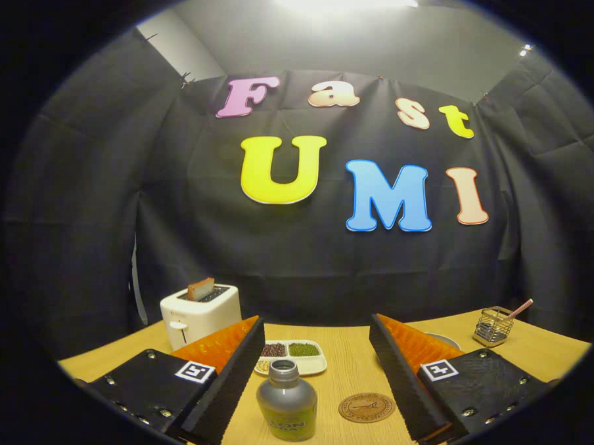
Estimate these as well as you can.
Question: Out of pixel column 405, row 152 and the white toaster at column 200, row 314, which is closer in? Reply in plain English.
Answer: Of pixel column 405, row 152 and the white toaster at column 200, row 314, the camera is closer to the white toaster at column 200, row 314.

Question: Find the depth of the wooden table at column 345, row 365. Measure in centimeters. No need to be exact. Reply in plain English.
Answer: From where the picture was taken, the wooden table at column 345, row 365 is about 30 cm away.

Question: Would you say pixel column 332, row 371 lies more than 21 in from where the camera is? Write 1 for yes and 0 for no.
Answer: 0

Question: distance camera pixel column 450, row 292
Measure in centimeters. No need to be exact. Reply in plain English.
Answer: In this image, the depth of pixel column 450, row 292 is roughly 60 cm.

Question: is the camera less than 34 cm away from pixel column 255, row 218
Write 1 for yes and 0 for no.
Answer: 0

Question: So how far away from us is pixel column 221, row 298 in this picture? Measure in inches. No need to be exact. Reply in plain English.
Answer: Pixel column 221, row 298 sits 16 in from the camera.

